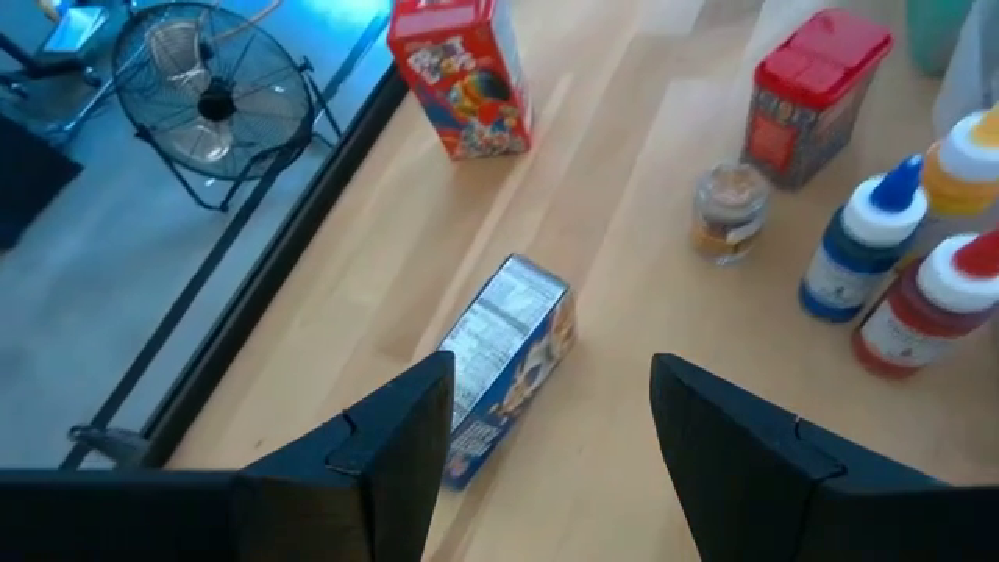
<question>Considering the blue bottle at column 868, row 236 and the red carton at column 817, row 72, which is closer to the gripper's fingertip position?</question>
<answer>blue bottle</answer>
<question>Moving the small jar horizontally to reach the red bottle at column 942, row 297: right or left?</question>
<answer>right</answer>
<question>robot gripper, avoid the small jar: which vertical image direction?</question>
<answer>down</answer>
